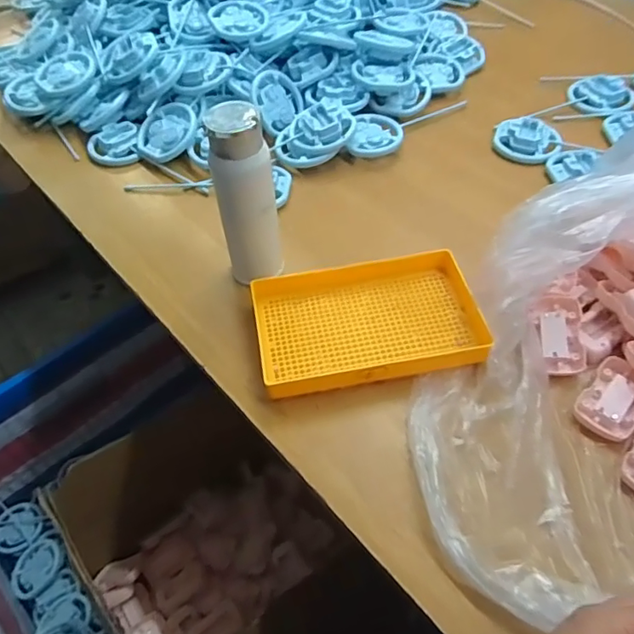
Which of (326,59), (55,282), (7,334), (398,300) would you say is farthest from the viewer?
(55,282)

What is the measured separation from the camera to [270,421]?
0.549m

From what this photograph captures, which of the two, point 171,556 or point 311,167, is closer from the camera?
point 311,167

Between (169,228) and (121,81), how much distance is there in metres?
0.336

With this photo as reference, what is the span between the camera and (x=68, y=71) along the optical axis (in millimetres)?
911

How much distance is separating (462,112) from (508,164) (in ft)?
0.502

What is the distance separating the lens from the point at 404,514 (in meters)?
0.488

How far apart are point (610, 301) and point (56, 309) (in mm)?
1860

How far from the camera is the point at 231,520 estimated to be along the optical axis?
3.104 ft

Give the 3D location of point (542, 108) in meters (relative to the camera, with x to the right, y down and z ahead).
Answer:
(0.410, -0.380, 0.966)

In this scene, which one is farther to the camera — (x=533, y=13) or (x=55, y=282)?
(x=55, y=282)

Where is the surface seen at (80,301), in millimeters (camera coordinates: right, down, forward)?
(-896, -58, 1992)

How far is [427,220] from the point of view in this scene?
0.744 m

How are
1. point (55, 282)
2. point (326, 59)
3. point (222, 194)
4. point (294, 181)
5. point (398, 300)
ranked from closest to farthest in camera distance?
point (222, 194) → point (398, 300) → point (294, 181) → point (326, 59) → point (55, 282)

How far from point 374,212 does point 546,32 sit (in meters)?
0.730

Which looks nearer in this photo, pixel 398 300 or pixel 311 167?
pixel 398 300

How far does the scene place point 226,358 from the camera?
0.606 meters

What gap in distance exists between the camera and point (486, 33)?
44.19 inches

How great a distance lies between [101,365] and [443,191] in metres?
0.797

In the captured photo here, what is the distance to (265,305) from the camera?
2.054ft

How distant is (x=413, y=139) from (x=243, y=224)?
0.411 meters

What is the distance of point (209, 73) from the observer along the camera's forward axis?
857 millimetres

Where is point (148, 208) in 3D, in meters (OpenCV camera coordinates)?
(-0.250, -0.160, 0.780)
